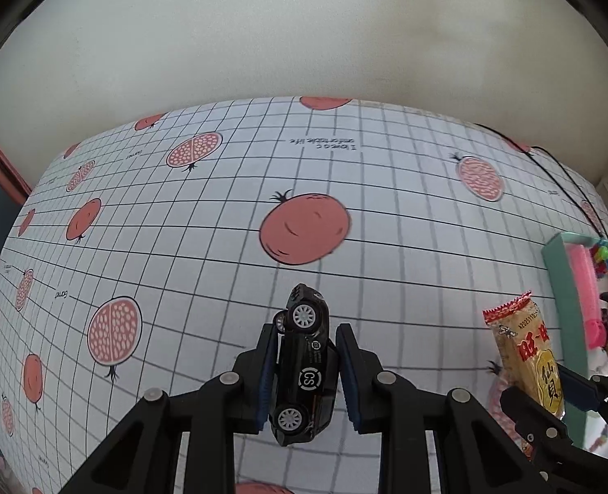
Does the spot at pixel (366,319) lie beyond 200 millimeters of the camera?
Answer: No
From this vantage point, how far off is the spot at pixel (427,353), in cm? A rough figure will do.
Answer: 14 centimeters
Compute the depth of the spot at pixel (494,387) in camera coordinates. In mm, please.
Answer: 118 millimeters
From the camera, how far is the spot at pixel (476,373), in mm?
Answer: 126 millimeters
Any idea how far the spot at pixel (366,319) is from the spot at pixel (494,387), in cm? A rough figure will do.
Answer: 11 centimeters
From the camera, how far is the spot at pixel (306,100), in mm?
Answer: 297 millimeters
